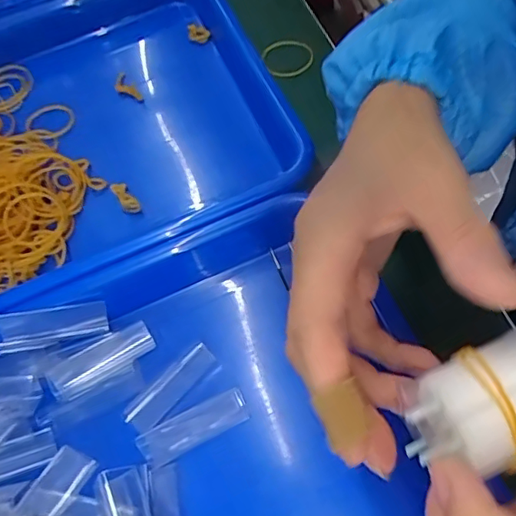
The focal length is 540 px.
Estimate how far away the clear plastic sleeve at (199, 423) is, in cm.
27.8
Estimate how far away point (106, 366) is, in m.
0.283
